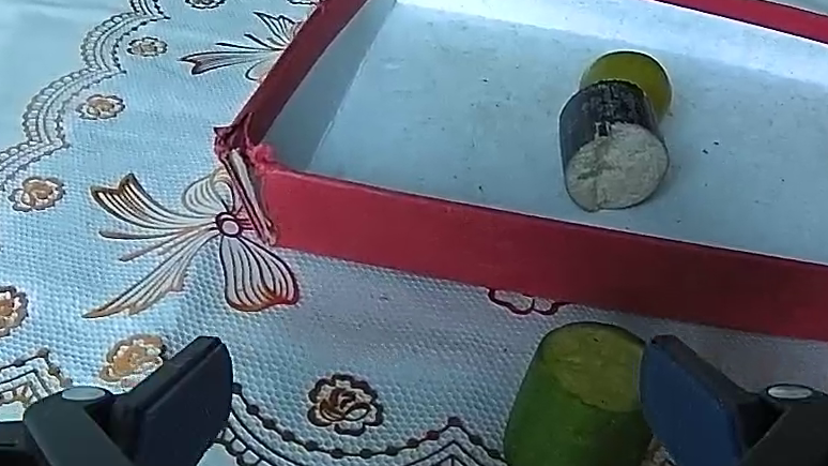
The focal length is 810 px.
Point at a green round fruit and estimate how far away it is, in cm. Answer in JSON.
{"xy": [639, 70], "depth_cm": 27.9}
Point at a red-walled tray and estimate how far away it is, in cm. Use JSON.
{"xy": [401, 137], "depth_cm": 27.7}
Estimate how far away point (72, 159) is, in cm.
24.7
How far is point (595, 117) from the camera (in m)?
0.244
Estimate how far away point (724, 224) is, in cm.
25.7
